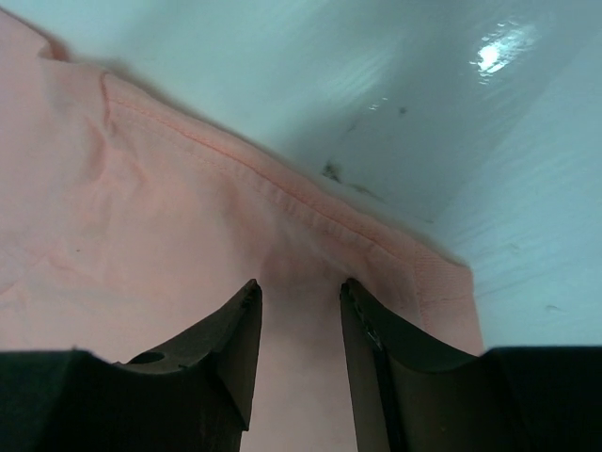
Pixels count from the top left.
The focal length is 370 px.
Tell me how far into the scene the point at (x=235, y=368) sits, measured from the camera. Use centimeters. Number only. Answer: 8.8
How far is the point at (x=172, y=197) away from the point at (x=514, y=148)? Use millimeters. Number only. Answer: 133
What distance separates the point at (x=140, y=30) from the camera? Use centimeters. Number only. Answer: 14.0
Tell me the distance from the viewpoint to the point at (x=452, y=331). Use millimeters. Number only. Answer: 149
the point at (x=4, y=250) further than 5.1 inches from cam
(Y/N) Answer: Y
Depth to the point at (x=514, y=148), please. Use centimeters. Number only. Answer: 12.4
